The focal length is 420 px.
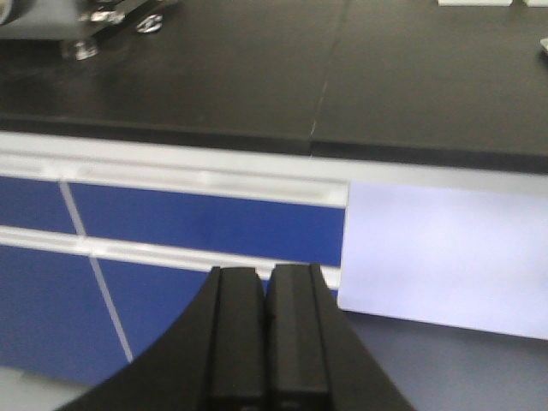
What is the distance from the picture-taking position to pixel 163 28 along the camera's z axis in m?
0.80

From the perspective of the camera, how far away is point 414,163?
45.2cm

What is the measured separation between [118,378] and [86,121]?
0.50 meters

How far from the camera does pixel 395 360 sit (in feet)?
3.55

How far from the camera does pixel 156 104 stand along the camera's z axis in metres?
0.55

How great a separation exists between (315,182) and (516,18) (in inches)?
21.00

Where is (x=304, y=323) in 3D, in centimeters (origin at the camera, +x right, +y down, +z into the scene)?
(0.9, 3.0, 9.4)

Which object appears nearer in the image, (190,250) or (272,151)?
(272,151)

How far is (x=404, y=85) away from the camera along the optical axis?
1.808ft

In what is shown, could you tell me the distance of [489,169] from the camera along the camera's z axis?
438 millimetres

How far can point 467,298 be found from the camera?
3.436ft

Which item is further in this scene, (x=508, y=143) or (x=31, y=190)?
(x=31, y=190)

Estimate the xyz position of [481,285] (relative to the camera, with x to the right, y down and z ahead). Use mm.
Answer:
(515, 230, 1011)

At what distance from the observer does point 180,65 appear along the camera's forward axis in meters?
0.65

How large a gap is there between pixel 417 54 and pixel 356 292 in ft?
2.24

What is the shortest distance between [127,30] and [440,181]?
630 millimetres

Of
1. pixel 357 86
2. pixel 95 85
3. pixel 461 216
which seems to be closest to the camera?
pixel 357 86

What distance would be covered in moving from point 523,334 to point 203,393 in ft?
4.12

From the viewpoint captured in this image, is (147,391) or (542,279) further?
(542,279)

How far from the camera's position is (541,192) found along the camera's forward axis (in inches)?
17.56

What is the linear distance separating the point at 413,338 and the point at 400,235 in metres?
0.34

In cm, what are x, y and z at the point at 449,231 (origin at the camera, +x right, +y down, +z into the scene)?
(40.9, 9.5, 93.8)

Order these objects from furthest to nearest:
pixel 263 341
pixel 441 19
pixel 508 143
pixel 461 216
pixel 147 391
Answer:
pixel 461 216, pixel 441 19, pixel 508 143, pixel 263 341, pixel 147 391
